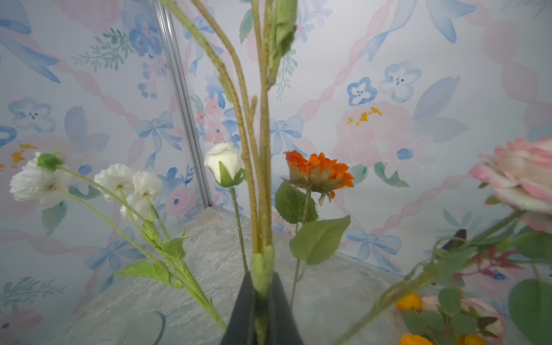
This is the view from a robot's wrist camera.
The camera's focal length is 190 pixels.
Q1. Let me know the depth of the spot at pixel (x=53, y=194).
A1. I'd say 26.4 cm.

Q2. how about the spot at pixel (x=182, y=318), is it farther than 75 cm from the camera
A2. no

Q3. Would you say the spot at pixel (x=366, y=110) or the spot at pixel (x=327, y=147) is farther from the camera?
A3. I'd go with the spot at pixel (x=327, y=147).

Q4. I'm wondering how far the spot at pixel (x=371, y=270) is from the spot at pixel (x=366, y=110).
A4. About 42.8 cm.

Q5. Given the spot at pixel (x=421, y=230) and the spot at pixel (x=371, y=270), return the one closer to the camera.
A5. Going with the spot at pixel (x=421, y=230).

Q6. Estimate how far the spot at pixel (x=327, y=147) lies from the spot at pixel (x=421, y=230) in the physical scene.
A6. Approximately 30.4 cm.

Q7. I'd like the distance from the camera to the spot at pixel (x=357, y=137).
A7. I'd estimate 48.9 cm.

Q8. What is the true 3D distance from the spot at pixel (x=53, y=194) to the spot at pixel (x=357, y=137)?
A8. About 58.4 cm.

